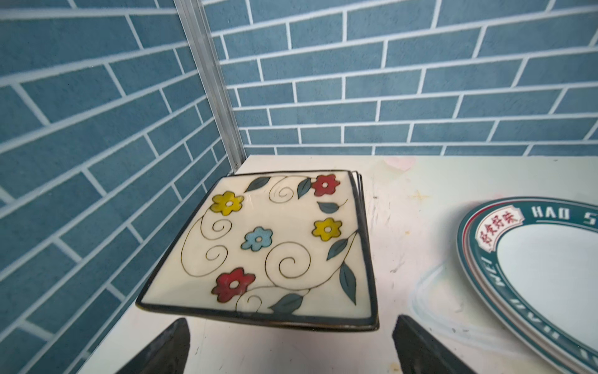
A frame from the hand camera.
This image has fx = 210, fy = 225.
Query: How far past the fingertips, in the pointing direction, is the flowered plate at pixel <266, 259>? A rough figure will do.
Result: Around 115 mm to go.
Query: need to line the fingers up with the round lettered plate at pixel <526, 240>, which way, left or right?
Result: Right, I think.
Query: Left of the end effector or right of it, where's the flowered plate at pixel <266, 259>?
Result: From what I can see, left.
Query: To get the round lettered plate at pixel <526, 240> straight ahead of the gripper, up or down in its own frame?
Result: Move down.
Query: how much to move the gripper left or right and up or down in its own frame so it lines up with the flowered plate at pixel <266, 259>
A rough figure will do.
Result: The gripper should go 24 mm left and 62 mm down.
